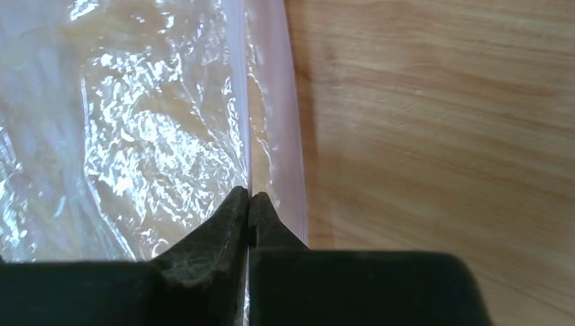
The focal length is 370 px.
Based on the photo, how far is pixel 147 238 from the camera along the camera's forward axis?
22.8 cm

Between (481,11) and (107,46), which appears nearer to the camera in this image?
(481,11)

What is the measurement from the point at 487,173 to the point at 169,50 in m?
0.15

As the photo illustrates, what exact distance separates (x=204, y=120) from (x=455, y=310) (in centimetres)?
15.9

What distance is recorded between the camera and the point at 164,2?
16.8cm

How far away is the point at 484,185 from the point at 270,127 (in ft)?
0.27

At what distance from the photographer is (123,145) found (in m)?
0.21

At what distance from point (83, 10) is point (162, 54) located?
0.06m

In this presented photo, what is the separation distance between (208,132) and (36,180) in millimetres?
196

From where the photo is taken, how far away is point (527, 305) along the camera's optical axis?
0.429ft

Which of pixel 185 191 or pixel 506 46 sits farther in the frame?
pixel 185 191

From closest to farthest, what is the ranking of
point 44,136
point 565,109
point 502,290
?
point 565,109 < point 502,290 < point 44,136

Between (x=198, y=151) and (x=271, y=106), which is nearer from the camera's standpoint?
(x=271, y=106)

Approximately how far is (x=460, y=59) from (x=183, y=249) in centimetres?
10.1

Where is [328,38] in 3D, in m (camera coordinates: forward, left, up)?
(0.137, -0.015, 0.047)

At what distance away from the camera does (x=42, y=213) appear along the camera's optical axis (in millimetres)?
293

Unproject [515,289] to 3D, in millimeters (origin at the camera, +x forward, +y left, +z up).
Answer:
(131, -78, -43)

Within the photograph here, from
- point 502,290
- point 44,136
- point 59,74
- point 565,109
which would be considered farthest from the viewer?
point 44,136

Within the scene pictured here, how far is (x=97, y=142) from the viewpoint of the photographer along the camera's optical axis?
226 mm

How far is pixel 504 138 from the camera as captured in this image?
0.392 feet

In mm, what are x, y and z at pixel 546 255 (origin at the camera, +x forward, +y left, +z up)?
(124, -83, -30)

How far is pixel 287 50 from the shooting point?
5.71 inches

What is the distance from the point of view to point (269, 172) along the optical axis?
16.4 centimetres
